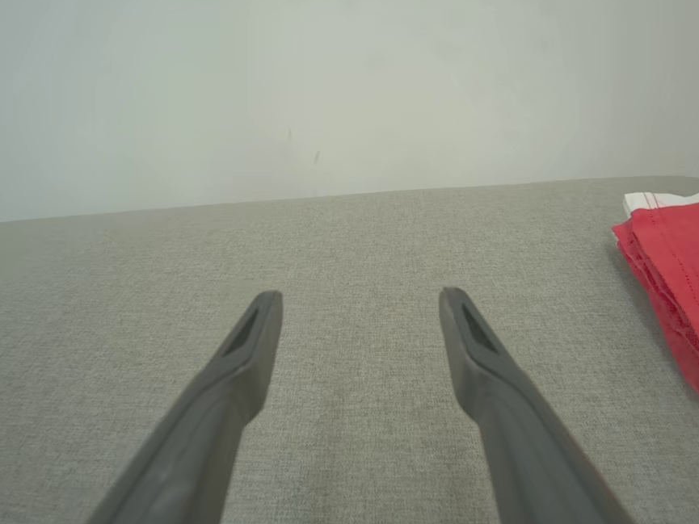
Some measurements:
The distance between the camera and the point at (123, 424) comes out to 20 centimeters.
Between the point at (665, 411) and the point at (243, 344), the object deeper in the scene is the point at (665, 411).
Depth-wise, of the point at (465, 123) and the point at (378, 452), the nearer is the point at (378, 452).
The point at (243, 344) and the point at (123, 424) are 16 centimeters apart.
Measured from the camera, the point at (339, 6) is 51 centimeters away.
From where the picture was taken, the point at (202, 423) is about 7 centimeters away.
